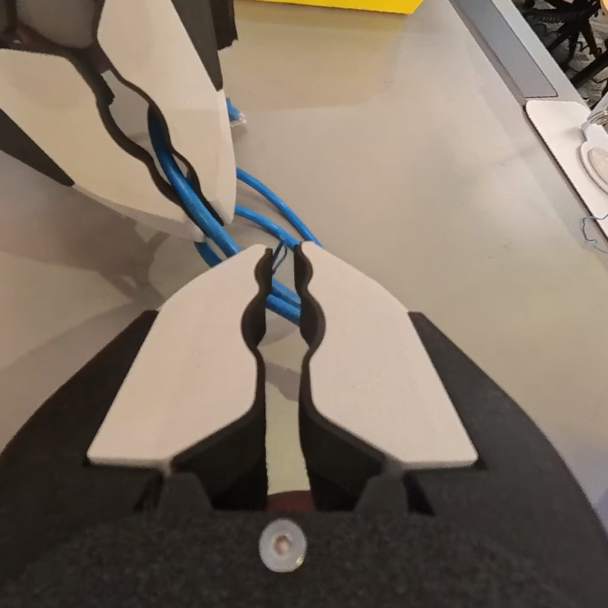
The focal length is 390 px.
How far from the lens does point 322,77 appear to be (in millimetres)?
330

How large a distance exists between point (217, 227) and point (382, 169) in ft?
0.703

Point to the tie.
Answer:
(279, 260)

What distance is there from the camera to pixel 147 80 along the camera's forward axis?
121 mm

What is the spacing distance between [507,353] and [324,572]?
30.2 centimetres

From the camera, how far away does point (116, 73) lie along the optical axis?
11.7 centimetres

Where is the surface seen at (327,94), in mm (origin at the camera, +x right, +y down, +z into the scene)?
(20, -183, 325)

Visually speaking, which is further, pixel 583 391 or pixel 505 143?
pixel 505 143

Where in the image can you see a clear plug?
(235, 112)

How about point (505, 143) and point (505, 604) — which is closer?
point (505, 604)

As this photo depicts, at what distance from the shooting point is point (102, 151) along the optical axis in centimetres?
12.7

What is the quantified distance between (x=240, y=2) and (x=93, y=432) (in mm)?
381

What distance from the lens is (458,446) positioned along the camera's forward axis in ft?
0.225

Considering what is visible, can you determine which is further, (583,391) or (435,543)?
(583,391)

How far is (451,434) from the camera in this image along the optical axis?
0.070 meters

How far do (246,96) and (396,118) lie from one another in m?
0.151

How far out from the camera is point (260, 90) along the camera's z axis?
29.2 centimetres

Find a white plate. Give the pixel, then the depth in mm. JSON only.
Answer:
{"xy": [604, 175], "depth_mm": 477}

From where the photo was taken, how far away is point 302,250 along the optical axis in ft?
0.388

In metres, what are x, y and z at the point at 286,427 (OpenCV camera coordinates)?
(-0.010, 0.065, 0.214)
